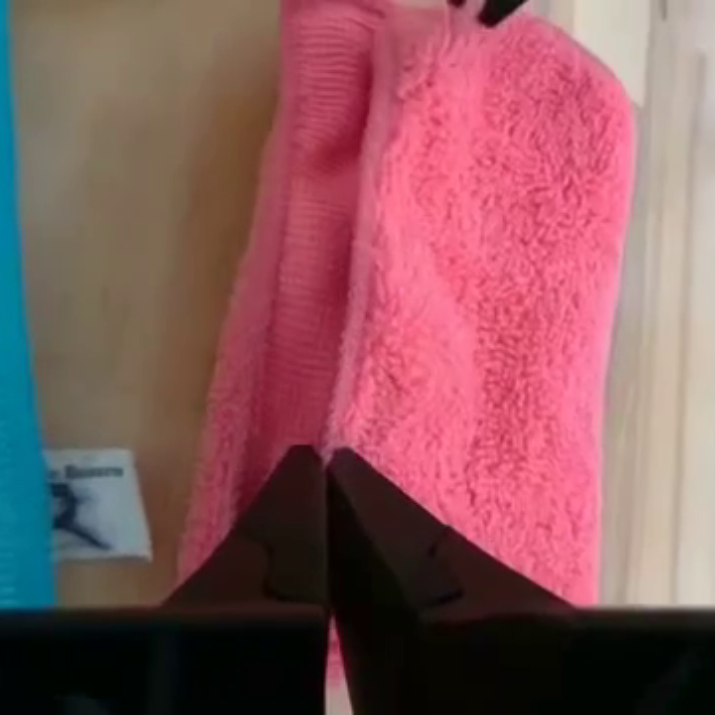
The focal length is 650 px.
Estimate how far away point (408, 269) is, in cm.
13.1
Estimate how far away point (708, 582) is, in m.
0.210
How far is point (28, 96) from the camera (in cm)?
12.9
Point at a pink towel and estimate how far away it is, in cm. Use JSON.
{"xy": [416, 350], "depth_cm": 12.9}
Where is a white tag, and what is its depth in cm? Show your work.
Location: (98, 505)
Edges: (93, 448), (102, 557)
Size in the image = sqrt((102 - 93)**2 + (557 - 448)**2) = 109 px
Actual size ~ 2.0 cm
Distance = focal length * actual size / size in the image = 650 * 2.0 / 109 = 11.9 cm
